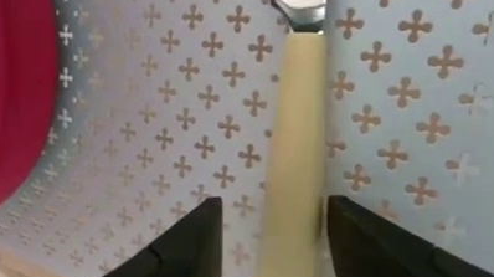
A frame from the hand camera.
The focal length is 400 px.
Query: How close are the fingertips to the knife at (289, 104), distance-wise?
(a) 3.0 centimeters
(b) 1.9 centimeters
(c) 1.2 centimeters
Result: (a)
